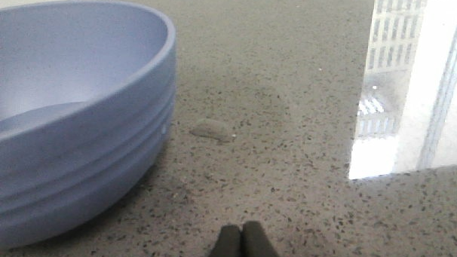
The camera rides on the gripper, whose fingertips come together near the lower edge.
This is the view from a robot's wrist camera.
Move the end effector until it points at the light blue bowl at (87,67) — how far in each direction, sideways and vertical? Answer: Left 4 inches; up 2 inches
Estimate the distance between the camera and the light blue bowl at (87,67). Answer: 9 inches
